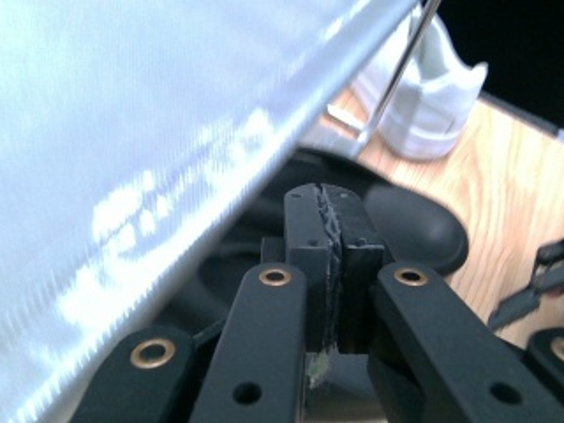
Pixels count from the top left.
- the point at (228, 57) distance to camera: 17.0 cm
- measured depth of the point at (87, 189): 13.5 cm
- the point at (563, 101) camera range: 66.9 cm
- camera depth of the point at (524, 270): 36.6 cm
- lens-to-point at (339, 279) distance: 8.4 cm
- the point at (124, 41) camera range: 16.3 cm
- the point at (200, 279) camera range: 27.2 cm
